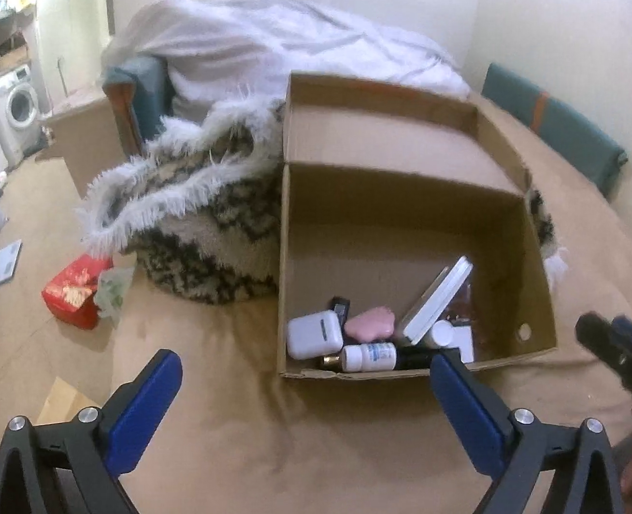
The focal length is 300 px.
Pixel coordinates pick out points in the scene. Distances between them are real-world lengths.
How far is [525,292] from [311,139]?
0.963 feet

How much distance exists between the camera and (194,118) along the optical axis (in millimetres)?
462

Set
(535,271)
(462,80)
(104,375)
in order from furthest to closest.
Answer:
(462,80) > (104,375) > (535,271)

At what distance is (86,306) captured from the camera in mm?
663

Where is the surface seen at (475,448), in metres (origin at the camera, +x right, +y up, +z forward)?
(0.048, -0.057, 0.066)

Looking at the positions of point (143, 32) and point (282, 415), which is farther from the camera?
point (143, 32)

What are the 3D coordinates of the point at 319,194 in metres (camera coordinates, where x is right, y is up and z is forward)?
(0.003, 0.064, 0.298)

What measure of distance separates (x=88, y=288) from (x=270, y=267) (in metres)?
0.74

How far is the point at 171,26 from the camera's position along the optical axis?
1.306 ft

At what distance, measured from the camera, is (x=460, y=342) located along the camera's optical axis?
28.4 cm

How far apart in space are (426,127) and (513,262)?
21.1 cm

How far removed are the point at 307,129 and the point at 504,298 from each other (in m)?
0.31

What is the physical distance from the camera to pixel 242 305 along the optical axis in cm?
31.7

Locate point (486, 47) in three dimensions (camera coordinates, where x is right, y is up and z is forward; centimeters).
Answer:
(103.1, 125.6, 123.1)

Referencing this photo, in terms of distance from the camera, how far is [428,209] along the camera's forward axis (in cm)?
32.0

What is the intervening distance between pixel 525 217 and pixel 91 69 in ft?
10.41

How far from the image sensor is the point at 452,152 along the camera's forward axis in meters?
0.32

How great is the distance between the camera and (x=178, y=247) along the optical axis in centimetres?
28.4

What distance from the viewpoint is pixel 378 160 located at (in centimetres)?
27.5

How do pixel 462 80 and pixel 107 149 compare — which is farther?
pixel 462 80

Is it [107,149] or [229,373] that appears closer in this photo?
[229,373]

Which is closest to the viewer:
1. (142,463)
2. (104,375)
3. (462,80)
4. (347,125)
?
(142,463)

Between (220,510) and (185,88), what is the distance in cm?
61.3
